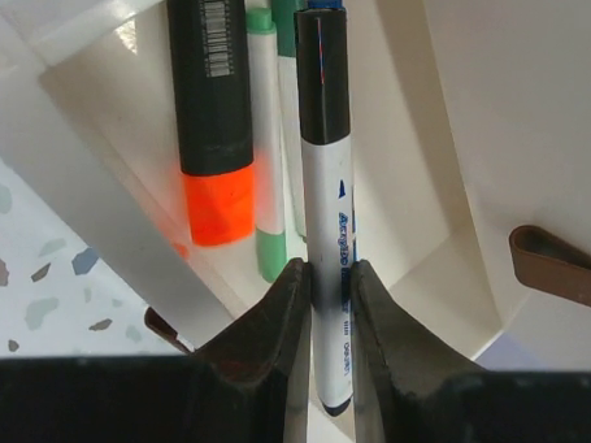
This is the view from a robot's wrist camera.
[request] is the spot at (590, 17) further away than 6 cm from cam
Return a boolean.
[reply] true
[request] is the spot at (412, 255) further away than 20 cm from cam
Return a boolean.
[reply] true
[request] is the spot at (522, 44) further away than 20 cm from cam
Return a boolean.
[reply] false
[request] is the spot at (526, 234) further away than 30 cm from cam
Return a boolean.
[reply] false
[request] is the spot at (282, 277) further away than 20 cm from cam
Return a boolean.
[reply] false
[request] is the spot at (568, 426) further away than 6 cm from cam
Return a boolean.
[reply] false
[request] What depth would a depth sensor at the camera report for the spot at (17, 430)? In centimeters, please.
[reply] 3.2 cm
